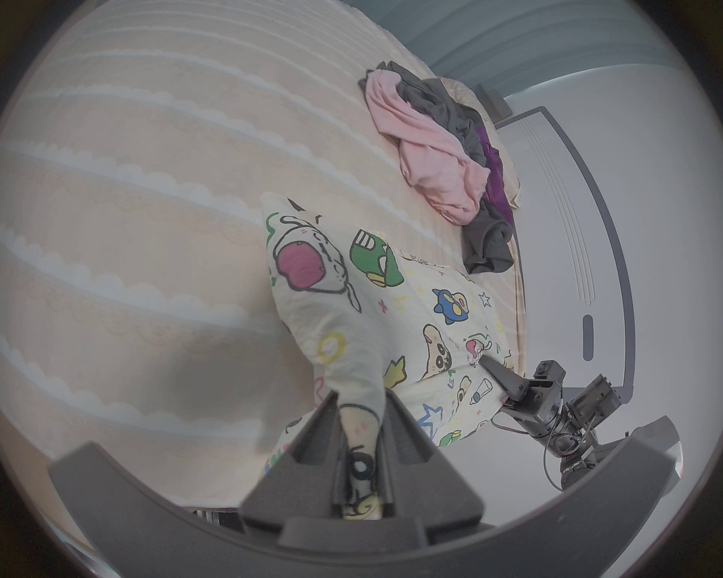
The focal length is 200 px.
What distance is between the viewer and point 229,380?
0.105 meters

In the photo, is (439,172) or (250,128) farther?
(439,172)

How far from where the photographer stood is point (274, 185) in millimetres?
140

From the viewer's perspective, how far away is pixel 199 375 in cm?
9.4

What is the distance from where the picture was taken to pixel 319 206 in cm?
16.4

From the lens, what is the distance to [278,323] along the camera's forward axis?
133mm

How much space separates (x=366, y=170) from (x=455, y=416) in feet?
0.916

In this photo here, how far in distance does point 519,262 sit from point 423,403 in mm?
854

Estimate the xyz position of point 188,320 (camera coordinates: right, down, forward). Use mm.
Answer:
(-107, 19, 96)

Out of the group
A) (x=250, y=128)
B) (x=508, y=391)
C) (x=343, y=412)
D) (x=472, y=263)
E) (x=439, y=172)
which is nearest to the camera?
(x=343, y=412)

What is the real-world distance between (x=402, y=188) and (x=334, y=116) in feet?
0.422

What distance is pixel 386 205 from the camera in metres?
0.220

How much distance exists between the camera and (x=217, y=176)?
0.112 meters

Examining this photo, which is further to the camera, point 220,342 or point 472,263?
point 472,263

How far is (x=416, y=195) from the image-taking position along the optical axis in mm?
264

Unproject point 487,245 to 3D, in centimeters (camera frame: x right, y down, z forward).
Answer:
(21.4, -7.4, 29.1)

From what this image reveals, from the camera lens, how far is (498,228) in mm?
280

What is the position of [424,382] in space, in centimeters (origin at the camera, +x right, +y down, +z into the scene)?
(4.6, 6.8, 13.0)

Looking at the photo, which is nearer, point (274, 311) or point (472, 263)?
point (274, 311)

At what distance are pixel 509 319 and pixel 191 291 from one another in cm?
76.7

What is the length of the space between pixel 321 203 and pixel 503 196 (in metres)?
0.374

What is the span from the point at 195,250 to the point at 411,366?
16.1 cm

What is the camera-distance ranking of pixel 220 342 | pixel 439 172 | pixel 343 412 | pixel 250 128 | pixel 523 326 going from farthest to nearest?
pixel 523 326
pixel 439 172
pixel 250 128
pixel 220 342
pixel 343 412
